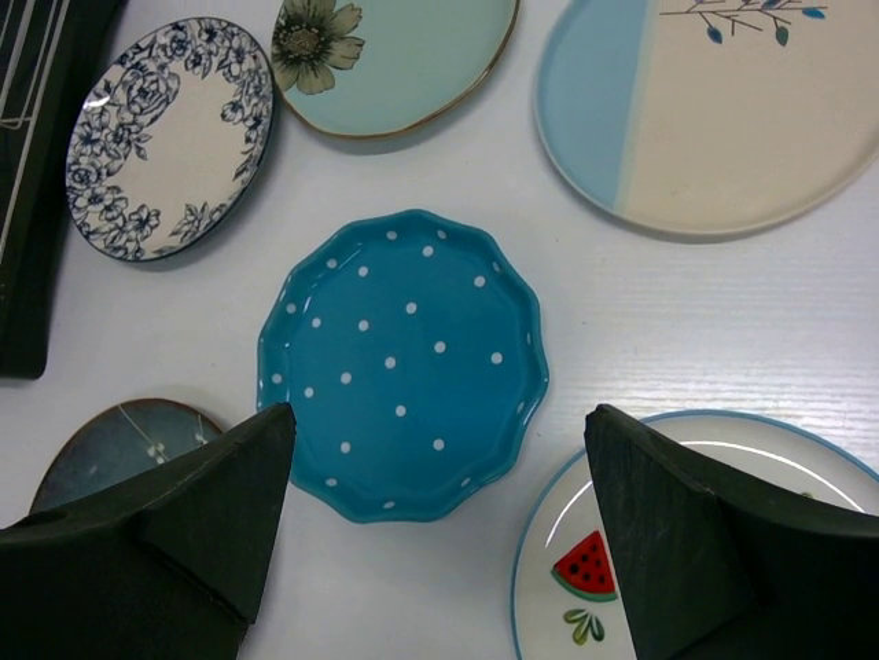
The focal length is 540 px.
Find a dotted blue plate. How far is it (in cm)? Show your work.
Position in the image: (400, 363)
Edges: (319, 246), (481, 489)
Apparent size = sqrt((481 - 319)^2 + (489 - 246)^2) = 292 px
Physical size: about 19.4 cm
Distance from the camera = focal length * physical size / apparent size = 540 * 19.4 / 292 = 35.9 cm
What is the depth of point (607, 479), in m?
0.131
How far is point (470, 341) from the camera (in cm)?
34.0
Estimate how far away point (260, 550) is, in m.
0.120
